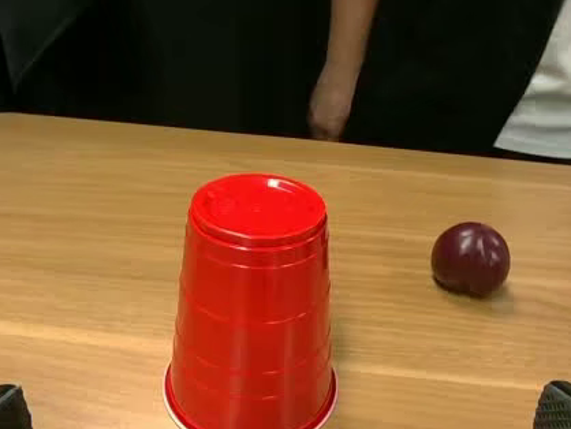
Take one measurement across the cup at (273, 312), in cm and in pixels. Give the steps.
True size: about 7.0 cm
Opposite edges: (178, 312), (328, 312)
Apparent size = 328 - 178 = 150 px
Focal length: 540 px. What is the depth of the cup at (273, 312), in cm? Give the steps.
Depth = focal length * true size / apparent size = 540 * 7.0 / 150 = 25.2 cm
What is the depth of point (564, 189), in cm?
54.9
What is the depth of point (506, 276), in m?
0.368
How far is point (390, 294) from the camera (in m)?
0.378
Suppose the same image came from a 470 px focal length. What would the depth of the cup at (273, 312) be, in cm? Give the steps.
Depth = focal length * true size / apparent size = 470 * 7.0 / 150 = 21.9 cm
